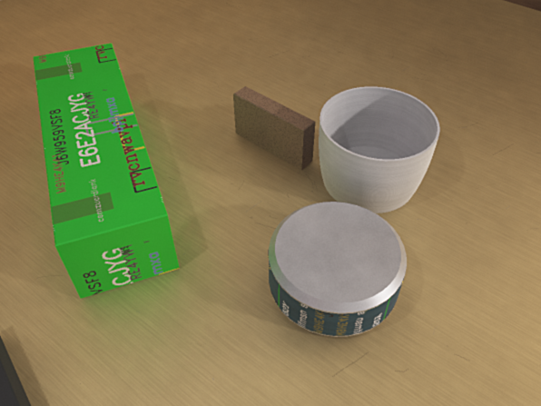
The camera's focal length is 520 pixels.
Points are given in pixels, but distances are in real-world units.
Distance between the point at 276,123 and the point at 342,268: 14.2 centimetres
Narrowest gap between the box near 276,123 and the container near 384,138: 0.6 centimetres
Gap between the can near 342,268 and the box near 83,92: 6.0 centimetres
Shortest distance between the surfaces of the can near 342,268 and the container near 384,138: 1.8 centimetres
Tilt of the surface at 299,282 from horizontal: 1 deg
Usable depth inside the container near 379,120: 5.5 centimetres
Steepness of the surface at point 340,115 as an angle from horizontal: 87 deg
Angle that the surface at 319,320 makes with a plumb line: 0 deg
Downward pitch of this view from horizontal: 47 deg
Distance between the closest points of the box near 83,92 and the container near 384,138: 11.7 centimetres
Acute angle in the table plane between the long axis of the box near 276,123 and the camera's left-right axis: 40 deg
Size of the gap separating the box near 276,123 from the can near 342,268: 6.4 centimetres
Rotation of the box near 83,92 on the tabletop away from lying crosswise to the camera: 69 deg
